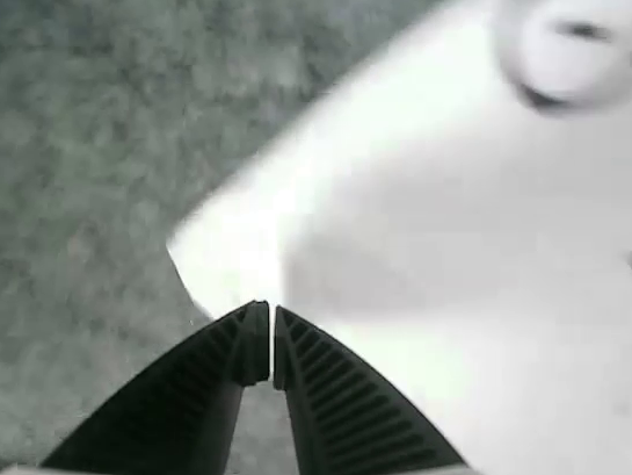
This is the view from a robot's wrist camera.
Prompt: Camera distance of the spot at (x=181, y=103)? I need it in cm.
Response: 13.3

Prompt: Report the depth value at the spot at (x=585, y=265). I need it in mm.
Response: 158

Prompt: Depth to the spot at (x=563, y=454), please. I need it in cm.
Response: 20.6

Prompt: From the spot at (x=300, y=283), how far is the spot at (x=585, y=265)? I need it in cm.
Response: 8.6

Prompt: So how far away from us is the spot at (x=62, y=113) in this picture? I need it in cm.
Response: 13.7

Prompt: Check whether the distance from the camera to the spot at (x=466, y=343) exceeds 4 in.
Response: Yep

